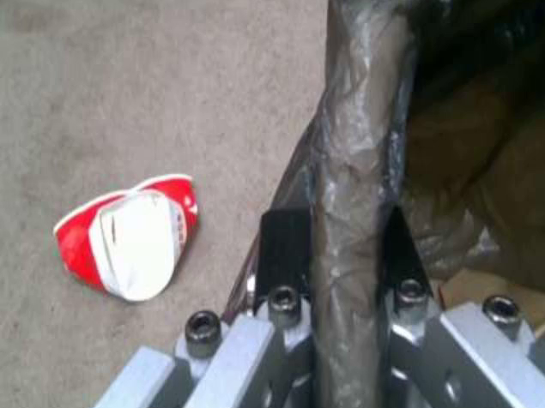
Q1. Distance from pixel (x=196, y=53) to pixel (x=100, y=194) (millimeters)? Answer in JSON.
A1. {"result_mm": 263}

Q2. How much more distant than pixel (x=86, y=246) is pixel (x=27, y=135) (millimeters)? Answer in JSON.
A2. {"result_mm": 117}

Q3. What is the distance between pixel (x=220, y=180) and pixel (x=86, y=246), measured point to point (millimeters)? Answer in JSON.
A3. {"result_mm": 175}

